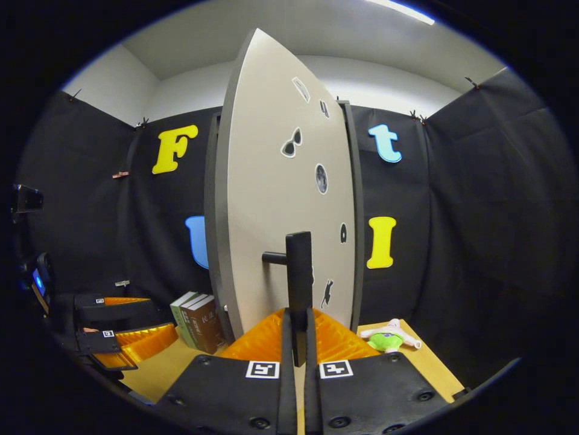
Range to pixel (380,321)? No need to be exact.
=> ~0.94 meters.
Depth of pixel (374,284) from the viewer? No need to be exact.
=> ~0.94 meters.
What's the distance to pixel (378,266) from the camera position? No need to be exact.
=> ~0.94 meters.
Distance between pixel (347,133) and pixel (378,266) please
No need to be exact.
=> ~0.81 meters.
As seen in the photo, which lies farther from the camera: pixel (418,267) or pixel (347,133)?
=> Pixel (418,267).
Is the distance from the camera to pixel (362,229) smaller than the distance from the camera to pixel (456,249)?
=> Yes.
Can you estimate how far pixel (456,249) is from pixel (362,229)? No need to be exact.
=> ~0.78 meters.
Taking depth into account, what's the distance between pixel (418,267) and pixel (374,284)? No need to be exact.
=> ~0.32 meters.
